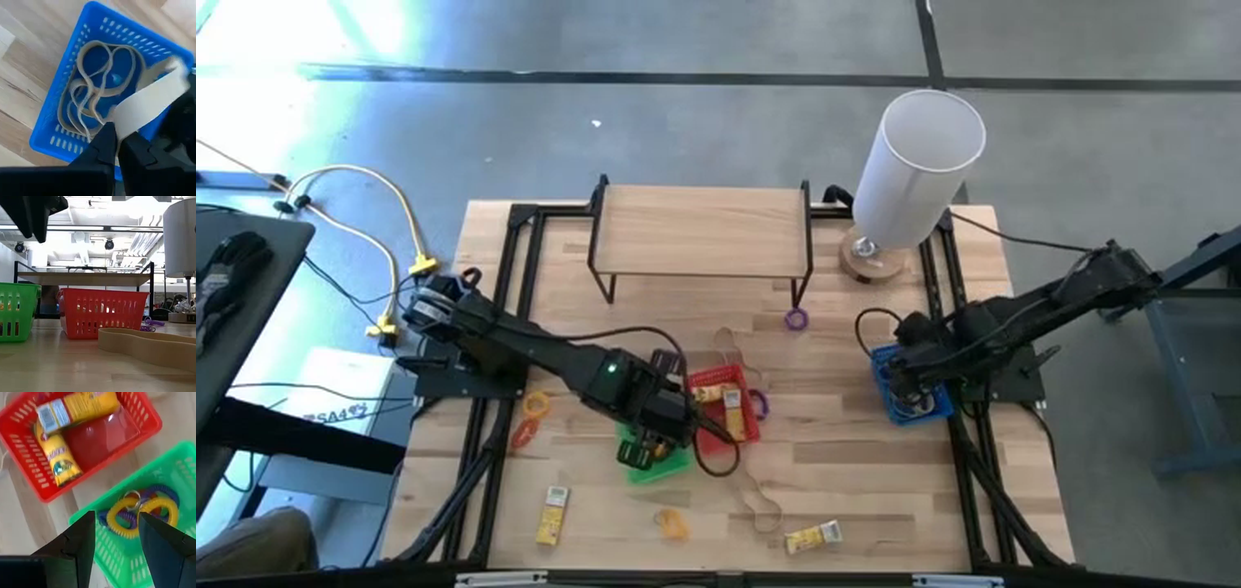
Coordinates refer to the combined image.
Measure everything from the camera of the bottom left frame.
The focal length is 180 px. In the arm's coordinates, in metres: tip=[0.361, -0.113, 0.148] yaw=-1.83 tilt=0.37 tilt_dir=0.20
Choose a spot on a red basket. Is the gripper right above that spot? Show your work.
Red basket: pixel (23, 425)
Going straight down, the gripper lands at: (123, 505)
Error right in the image ≈ -0.126 m
Error up in the image ≈ 0.101 m
Image right, in the arm's axes = (cos(yaw), sin(yaw)) = (cos(-1.83), sin(-1.83)) = (-0.256, -0.967)
Image up, in the arm's axes = (-sin(yaw), cos(yaw)) = (0.967, -0.256)
Move = error right × image right + error up × image up = -0.126 × (-0.256, -0.967) + 0.101 × (0.967, -0.256) = (0.130, 0.096) m
Target = tip + move = (0.361, -0.113) + (0.130, 0.096) = (0.491, -0.017) m
Distance to move = √(0.130² + 0.096²) = 0.162 m
Lined up (within 0.02 m)? 0.162 ≥ 0.02, so no
